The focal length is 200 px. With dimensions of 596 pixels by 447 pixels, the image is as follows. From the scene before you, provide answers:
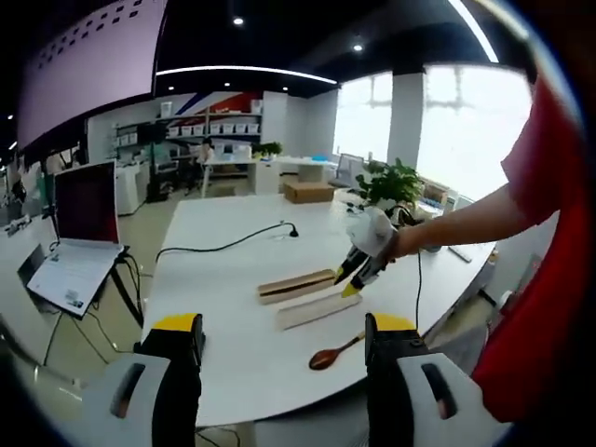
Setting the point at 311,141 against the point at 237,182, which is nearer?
the point at 237,182

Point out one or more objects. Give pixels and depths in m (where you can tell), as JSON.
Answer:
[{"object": "plant", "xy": [391, 182], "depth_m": 1.025}, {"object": "laptop", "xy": [84, 223]}, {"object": "spoon", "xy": [333, 354], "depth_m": 0.335}, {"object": "case halves", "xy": [296, 285], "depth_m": 0.525}]

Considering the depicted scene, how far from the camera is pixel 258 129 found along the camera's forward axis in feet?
16.89

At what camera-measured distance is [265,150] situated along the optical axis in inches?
132.98

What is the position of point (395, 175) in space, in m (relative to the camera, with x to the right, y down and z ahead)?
(0.596, -0.292, 1.018)

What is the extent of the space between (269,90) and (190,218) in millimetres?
5603

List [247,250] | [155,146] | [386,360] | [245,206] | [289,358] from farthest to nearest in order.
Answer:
1. [155,146]
2. [245,206]
3. [247,250]
4. [289,358]
5. [386,360]

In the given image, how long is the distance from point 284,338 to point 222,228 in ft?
1.90

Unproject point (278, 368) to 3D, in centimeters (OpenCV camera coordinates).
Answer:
(-2.8, 27.6, 30.9)

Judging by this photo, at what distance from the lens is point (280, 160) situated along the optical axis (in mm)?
3184

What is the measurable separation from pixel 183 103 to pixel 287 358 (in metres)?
6.27

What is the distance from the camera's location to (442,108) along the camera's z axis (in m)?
1.81

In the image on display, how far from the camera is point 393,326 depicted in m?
0.09

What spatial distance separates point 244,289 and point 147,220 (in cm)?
297.6

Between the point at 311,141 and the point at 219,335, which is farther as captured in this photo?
the point at 311,141

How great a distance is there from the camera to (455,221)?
254 millimetres

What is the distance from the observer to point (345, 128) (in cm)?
396.7

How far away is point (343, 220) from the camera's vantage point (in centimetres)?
101.9
